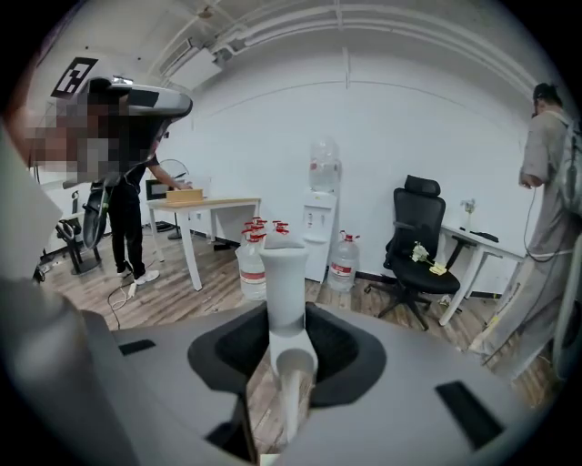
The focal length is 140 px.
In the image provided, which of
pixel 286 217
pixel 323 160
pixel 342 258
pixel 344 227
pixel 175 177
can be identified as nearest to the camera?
pixel 323 160

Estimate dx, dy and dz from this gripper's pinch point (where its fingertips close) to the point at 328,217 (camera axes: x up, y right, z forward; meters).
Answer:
(0.211, 0.315, 1.014)

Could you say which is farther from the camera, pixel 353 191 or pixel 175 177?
pixel 175 177

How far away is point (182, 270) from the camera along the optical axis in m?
1.223

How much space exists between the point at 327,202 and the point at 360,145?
2.211 ft

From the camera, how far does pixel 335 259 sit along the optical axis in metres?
1.199

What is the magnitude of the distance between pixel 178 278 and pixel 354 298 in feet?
5.441

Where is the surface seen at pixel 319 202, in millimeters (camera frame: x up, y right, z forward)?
(283, 229, 1103)

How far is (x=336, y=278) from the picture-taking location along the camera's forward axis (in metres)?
1.207

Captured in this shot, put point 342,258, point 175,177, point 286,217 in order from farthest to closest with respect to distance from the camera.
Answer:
1. point 175,177
2. point 286,217
3. point 342,258

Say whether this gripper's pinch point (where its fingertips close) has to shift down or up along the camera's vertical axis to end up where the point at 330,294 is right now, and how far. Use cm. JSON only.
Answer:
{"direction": "down", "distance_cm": 45.4}

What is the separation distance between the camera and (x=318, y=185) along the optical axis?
1.145 meters

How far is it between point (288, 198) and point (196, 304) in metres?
1.298

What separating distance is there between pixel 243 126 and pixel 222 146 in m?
0.419

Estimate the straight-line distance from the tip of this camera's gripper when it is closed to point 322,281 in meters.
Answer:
1.270

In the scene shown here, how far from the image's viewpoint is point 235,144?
5.044ft

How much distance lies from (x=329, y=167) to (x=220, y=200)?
3.132 feet

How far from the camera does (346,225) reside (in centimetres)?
131.1

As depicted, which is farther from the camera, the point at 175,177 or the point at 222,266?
the point at 175,177

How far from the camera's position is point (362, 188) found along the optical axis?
1.169m

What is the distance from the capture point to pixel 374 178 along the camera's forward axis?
1.106 m

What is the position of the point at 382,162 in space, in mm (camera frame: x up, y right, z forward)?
(683, 830, 1039)

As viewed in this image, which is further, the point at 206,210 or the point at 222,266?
the point at 206,210

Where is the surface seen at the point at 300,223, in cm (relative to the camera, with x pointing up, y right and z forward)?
(14.6, 9.5, 148.5)

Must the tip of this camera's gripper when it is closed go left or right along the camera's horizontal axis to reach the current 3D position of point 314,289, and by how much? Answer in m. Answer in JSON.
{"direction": "right", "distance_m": 0.209}

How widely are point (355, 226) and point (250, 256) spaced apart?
1.002 m

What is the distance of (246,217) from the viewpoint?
174.8 cm
